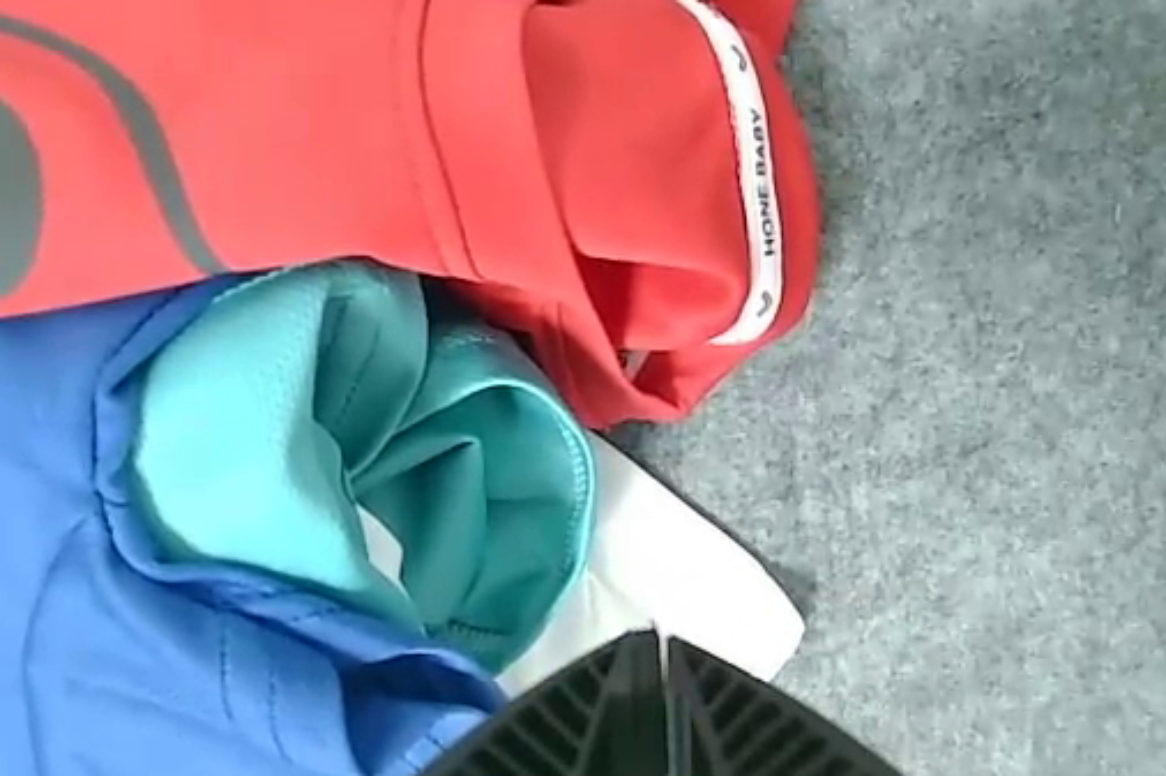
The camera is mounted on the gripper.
How wide does the hand have to open to take the teal shirt at (362,457)?
(1) 0.184m
(2) 0.086m
2
Estimate how far from the lens the red shirt at (455,134) is.
(1) 0.224m
(2) 0.157m
2
Which has more distance from the camera: the white shirt at (671,583) or the blue shirt at (153,712)?
(1) the white shirt
(2) the blue shirt
1
